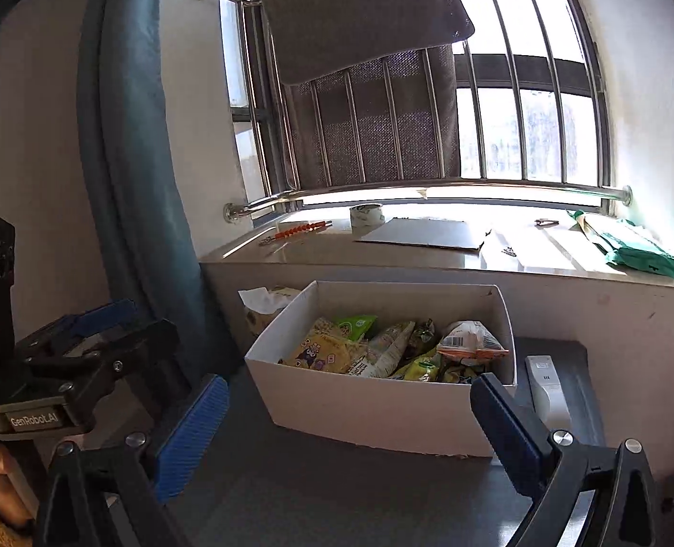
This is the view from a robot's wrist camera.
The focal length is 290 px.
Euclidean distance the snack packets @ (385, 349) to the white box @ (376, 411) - 13.2 cm
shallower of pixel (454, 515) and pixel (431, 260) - pixel (454, 515)
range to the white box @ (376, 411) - 26.8 cm
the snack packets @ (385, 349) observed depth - 39.2 cm
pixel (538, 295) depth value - 39.3 cm
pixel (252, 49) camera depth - 90.1 cm
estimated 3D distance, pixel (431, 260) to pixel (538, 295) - 19.8 cm
